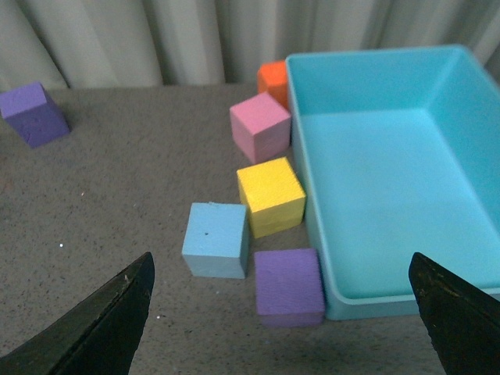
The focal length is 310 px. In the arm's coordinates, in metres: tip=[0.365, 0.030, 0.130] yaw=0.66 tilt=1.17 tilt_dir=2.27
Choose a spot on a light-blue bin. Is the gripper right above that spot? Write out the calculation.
Light-blue bin: at (396, 126)
Going straight down, the gripper lands at: (279, 368)
Gap right in the picture ≈ 0.188 m
Gap up in the picture ≈ 0.315 m
Picture right, in the arm's axes = (cos(yaw), sin(yaw)) = (cos(0.66), sin(0.66)) = (0.790, 0.613)
Picture up, in the arm's axes = (-sin(yaw), cos(yaw)) = (-0.613, 0.790)
Move = gap right × picture right + gap up × picture up = 0.188 × (0.790, 0.613) + 0.315 × (-0.613, 0.790) = (-0.045, 0.364) m
Target = tip + move = (0.365, 0.030) + (-0.045, 0.364) = (0.320, 0.394) m
Length of the move = √((-0.045)² + 0.364²) = 0.367 m
Lined up (within 0.02 m)? 0.367 ≥ 0.02, so no
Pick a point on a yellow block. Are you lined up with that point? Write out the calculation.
Yellow block: at (271, 191)
Going straight down, the gripper lands at: (279, 368)
Gap right in the picture ≈ -0.001 m
Gap up in the picture ≈ 0.157 m
Picture right, in the arm's axes = (cos(yaw), sin(yaw)) = (cos(0.66), sin(0.66)) = (0.790, 0.613)
Picture up, in the arm's axes = (-sin(yaw), cos(yaw)) = (-0.613, 0.790)
Move = gap right × picture right + gap up × picture up = -0.001 × (0.790, 0.613) + 0.157 × (-0.613, 0.790) = (-0.097, 0.123) m
Target = tip + move = (0.365, 0.030) + (-0.097, 0.123) = (0.268, 0.153) m
Length of the move = √((-0.097)² + 0.123²) = 0.157 m
Lined up (within 0.02 m)? 0.157 ≥ 0.02, so no
